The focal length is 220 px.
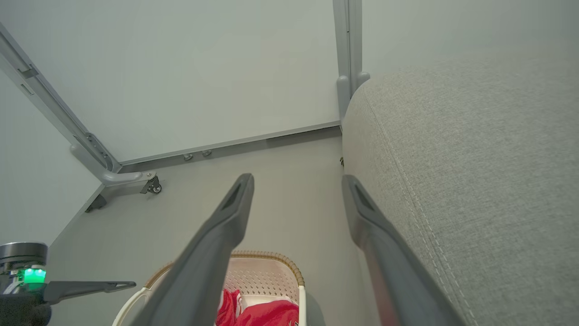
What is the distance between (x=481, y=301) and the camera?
13.6 centimetres

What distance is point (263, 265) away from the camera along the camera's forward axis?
0.400 m

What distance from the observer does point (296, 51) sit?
669mm

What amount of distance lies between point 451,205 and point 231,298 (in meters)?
0.433

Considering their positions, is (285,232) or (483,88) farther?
(285,232)

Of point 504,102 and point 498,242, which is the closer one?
point 498,242

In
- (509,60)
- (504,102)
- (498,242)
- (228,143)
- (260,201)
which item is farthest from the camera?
(228,143)

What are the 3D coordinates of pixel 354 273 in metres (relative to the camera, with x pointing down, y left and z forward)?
(0.241, -0.143, 0.477)

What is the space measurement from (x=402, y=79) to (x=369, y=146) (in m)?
0.140

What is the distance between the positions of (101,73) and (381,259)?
0.955m

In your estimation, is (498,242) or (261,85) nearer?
(498,242)

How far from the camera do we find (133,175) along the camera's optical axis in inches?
32.24

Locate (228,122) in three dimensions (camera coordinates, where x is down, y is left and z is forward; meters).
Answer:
(-0.151, 0.222, 0.817)

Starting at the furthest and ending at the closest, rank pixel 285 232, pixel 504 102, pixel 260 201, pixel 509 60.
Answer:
pixel 260 201, pixel 285 232, pixel 509 60, pixel 504 102

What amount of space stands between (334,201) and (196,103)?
57.1 cm

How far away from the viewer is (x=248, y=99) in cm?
76.3

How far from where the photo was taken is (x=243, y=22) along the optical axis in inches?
24.34

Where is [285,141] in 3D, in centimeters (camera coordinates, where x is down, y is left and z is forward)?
(-8.8, 1.2, 91.9)

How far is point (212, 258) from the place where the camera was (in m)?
0.068

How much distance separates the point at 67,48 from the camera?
0.645m

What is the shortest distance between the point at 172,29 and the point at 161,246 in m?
0.639

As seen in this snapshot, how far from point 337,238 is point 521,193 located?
1.391 ft

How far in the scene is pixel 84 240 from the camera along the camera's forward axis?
74.5 cm
